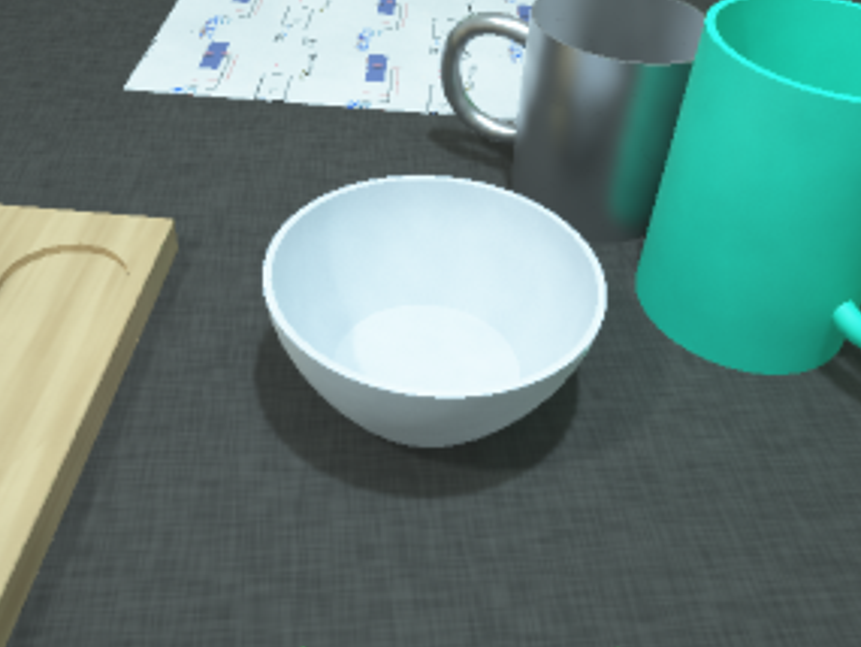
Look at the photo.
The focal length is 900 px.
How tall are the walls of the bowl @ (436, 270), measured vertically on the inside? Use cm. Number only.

4.4

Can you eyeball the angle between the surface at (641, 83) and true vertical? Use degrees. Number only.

0

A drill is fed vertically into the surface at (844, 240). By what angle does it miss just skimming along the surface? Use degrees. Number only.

0

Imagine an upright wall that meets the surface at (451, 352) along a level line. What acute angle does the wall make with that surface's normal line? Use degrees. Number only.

0

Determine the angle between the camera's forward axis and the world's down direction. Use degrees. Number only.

47

